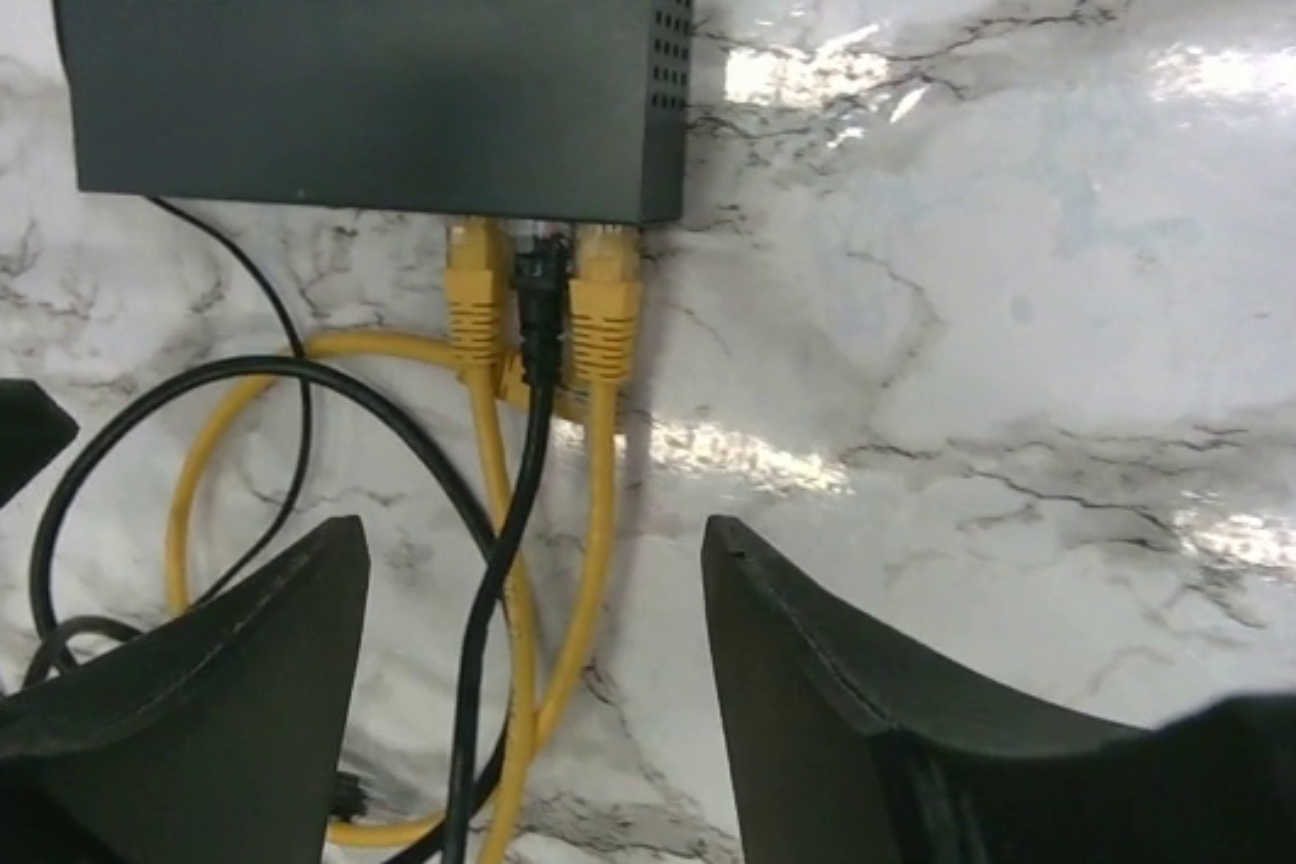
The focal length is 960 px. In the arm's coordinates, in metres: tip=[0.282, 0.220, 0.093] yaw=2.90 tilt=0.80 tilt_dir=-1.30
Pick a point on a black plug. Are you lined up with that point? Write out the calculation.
Black plug: pixel (543, 289)
Spot straight below the gripper: (696, 440)
Error right in the picture ≈ -0.030 m
Error up in the picture ≈ 0.034 m
Picture right, in the arm's axes = (cos(yaw), sin(yaw)) = (cos(2.90), sin(2.90)) = (-0.971, 0.239)
Picture up, in the arm's axes = (-sin(yaw), cos(yaw)) = (-0.239, -0.971)
Move = error right × picture right + error up × picture up = -0.030 × (-0.971, 0.239) + 0.034 × (-0.239, -0.971) = (0.021, -0.040) m
Target = tip + move = (0.282, 0.220) + (0.021, -0.040) = (0.303, 0.180) m
Distance to move = √(0.021² + (-0.040)²) = 0.045 m
Lined up (within 0.02 m)? 0.045 ≥ 0.02, so no
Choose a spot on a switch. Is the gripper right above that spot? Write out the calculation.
Switch: pixel (372, 20)
Spot straight below the gripper: (696, 440)
Error right in the picture ≈ -0.063 m
Error up in the picture ≈ 0.091 m
Picture right, in the arm's axes = (cos(yaw), sin(yaw)) = (cos(2.90), sin(2.90)) = (-0.971, 0.239)
Picture up, in the arm's axes = (-sin(yaw), cos(yaw)) = (-0.239, -0.971)
Move = error right × picture right + error up × picture up = -0.063 × (-0.971, 0.239) + 0.091 × (-0.239, -0.971) = (0.039, -0.103) m
Target = tip + move = (0.282, 0.220) + (0.039, -0.103) = (0.321, 0.117) m
Distance to move = √(0.039² + (-0.103)²) = 0.110 m
Lined up (within 0.02 m)? 0.110 ≥ 0.02, so no
